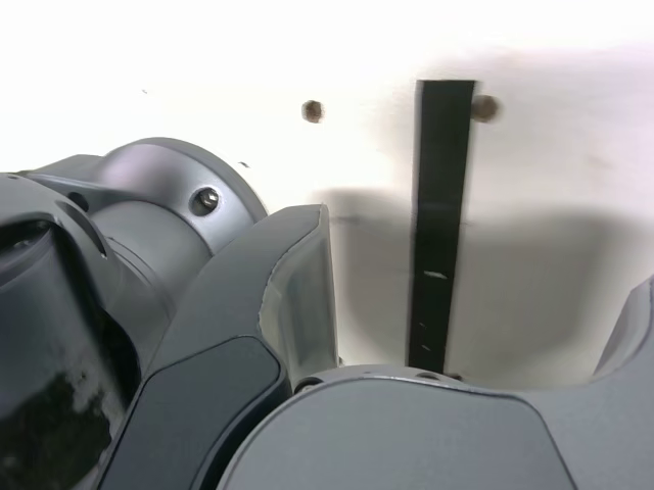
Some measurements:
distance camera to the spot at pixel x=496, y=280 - 170 mm
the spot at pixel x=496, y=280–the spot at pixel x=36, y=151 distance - 239 mm
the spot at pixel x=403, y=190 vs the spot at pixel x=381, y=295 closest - the spot at pixel x=403, y=190
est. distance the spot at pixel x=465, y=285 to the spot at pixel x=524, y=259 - 27 mm
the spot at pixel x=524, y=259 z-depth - 162 mm
